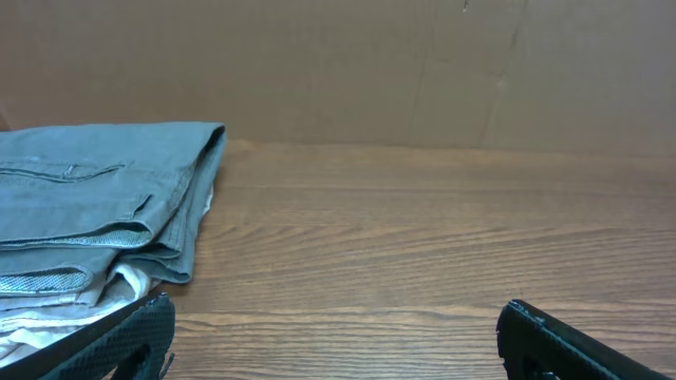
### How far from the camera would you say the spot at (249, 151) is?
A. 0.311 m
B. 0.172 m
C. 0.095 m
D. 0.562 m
D

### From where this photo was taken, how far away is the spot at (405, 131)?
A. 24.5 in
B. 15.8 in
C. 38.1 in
A

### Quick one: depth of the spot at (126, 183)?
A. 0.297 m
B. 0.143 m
A

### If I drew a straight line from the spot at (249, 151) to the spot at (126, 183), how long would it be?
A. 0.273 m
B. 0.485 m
A

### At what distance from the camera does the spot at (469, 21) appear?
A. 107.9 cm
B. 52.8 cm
B

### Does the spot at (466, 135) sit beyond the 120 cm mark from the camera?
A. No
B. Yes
A

